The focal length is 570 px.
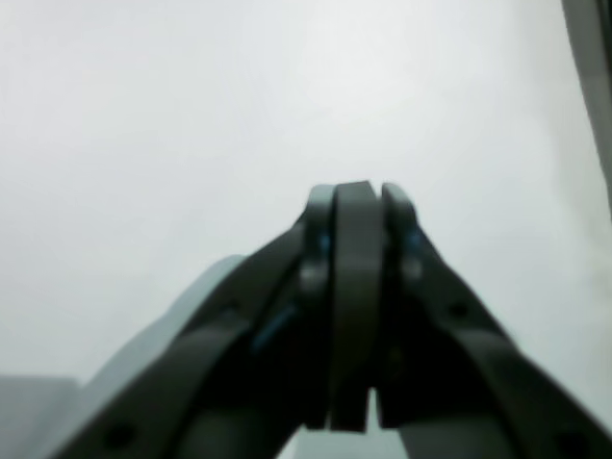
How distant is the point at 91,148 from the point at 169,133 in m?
0.022

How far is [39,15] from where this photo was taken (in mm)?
163

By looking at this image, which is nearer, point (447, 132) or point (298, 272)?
point (298, 272)

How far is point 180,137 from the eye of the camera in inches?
6.69

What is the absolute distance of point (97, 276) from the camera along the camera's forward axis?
167mm

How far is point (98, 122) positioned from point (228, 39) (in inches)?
1.74

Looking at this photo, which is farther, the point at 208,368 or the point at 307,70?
the point at 307,70

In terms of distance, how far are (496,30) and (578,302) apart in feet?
0.322

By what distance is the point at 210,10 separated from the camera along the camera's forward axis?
0.171 meters

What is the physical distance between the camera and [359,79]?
178mm

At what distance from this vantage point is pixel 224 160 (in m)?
0.172

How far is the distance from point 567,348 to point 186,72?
156mm

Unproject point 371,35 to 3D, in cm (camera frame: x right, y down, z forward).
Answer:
(2.1, -6.1, 17.9)

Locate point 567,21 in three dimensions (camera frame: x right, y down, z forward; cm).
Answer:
(9.1, -7.2, 19.0)

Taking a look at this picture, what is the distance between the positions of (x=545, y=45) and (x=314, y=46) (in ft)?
0.264

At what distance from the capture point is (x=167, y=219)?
170 mm

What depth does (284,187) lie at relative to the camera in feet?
0.574

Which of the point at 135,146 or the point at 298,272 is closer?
the point at 298,272

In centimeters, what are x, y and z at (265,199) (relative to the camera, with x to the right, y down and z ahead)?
(-1.2, -0.9, 17.4)

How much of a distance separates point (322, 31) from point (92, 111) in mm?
71

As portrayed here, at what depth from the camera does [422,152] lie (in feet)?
0.597
